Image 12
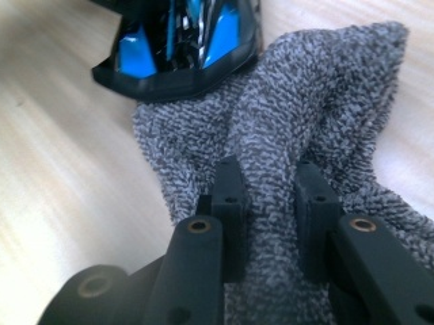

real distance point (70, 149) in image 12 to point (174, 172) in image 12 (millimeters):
82
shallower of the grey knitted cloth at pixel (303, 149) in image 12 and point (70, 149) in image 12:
grey knitted cloth at pixel (303, 149) in image 12
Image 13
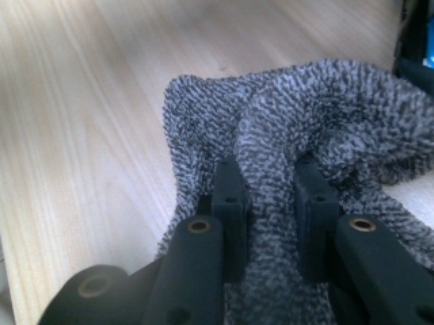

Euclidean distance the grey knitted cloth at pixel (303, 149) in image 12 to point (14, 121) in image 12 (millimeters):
164
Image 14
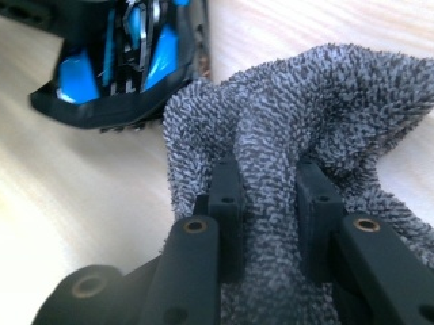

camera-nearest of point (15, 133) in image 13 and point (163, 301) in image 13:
point (163, 301) in image 13
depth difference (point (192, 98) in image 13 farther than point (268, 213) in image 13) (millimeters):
27
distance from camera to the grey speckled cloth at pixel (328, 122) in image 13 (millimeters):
87
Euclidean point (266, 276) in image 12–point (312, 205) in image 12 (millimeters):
21
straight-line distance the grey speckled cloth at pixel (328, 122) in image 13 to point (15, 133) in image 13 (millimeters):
190
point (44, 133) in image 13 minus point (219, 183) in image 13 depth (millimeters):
101
